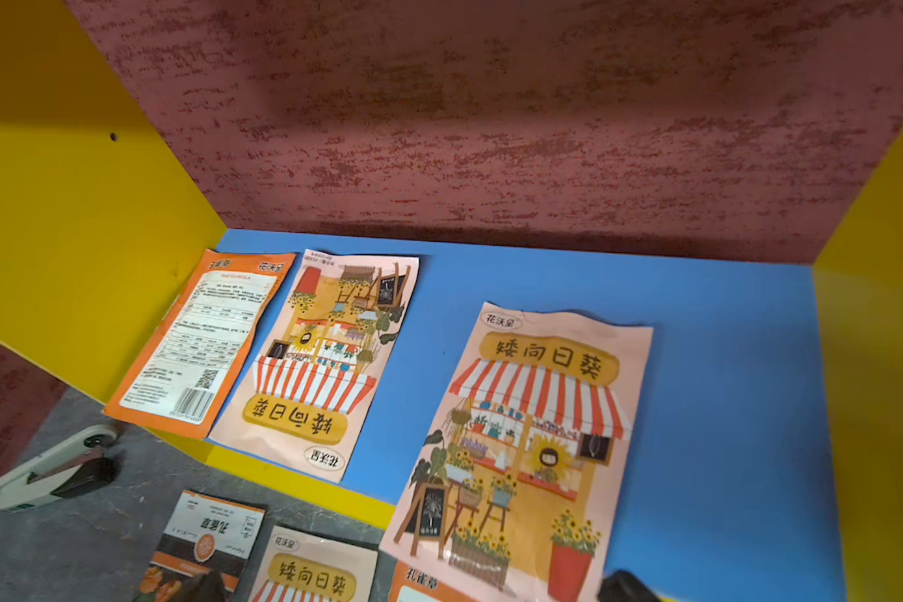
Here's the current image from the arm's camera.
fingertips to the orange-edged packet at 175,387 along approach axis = 24.2 centimetres
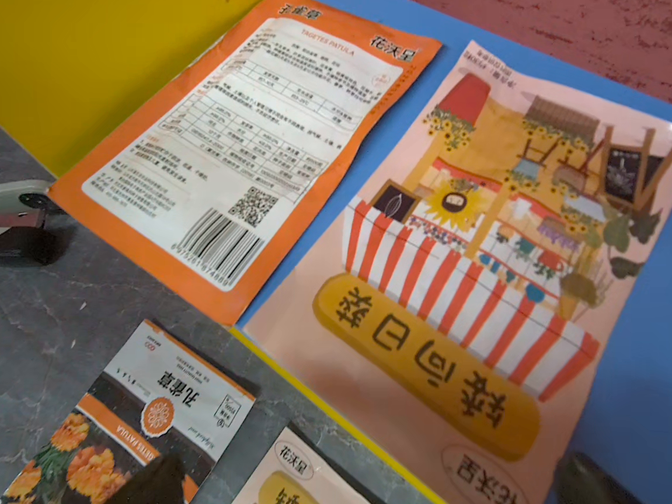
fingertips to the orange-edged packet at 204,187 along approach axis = 10.7 centimetres
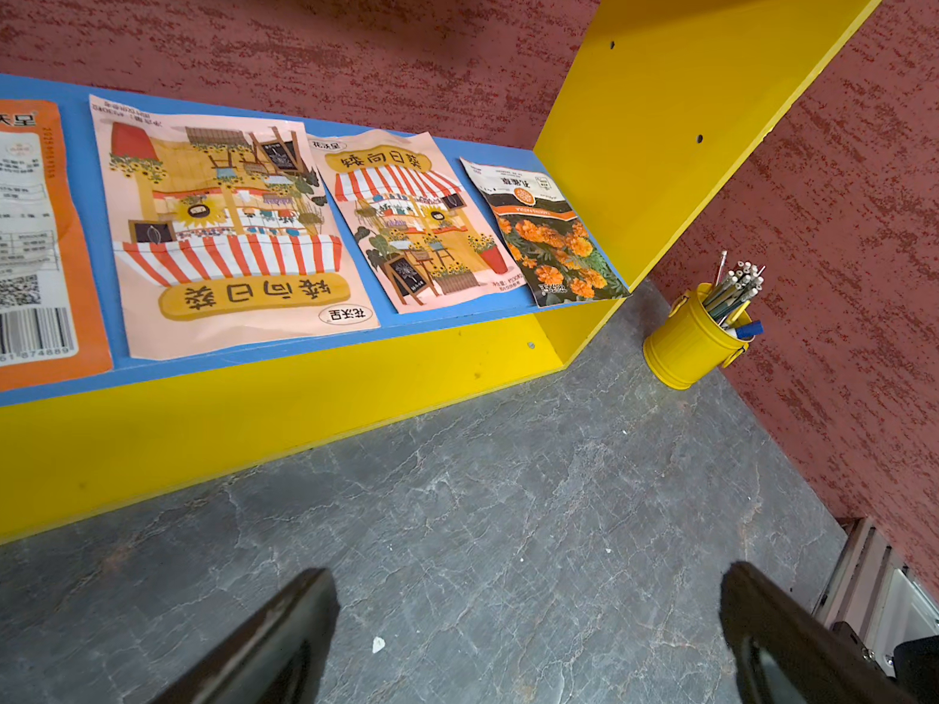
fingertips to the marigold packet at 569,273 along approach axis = 28.6 centimetres
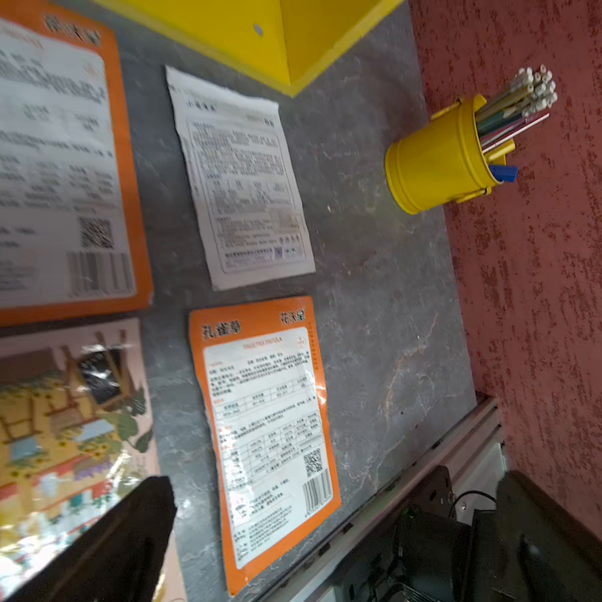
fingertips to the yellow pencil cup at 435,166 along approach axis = 34.8 centimetres
